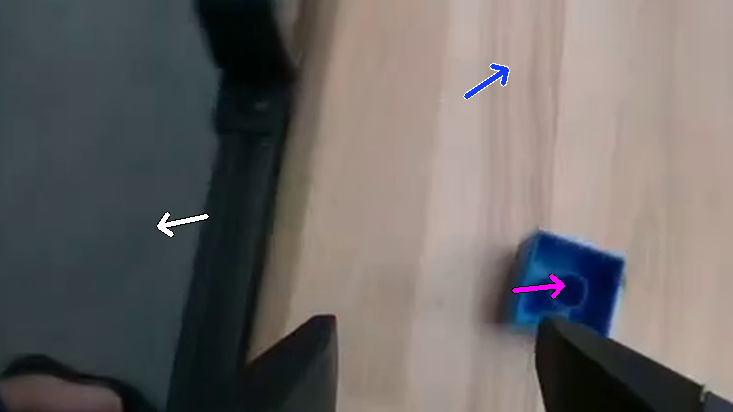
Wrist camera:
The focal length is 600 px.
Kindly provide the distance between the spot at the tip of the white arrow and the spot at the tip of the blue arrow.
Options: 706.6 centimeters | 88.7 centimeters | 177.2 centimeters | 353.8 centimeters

88.7 centimeters

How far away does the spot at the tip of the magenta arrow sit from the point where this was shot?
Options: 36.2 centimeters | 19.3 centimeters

19.3 centimeters

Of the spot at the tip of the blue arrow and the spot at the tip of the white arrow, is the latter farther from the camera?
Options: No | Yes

Yes

